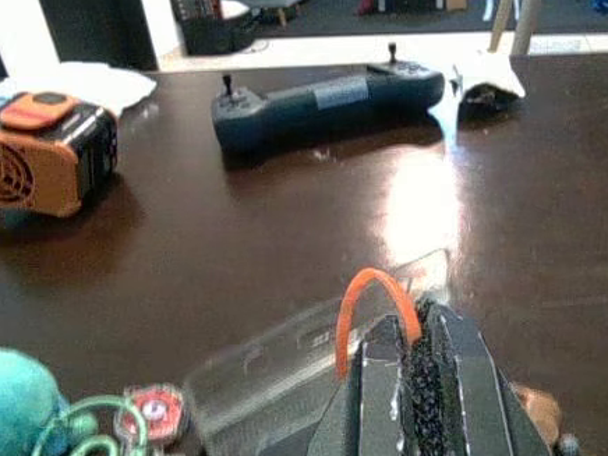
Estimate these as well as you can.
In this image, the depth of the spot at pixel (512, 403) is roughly 3.2 inches.
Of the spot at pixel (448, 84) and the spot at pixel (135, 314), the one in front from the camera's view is the spot at pixel (135, 314).
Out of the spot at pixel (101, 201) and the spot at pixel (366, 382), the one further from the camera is the spot at pixel (101, 201).
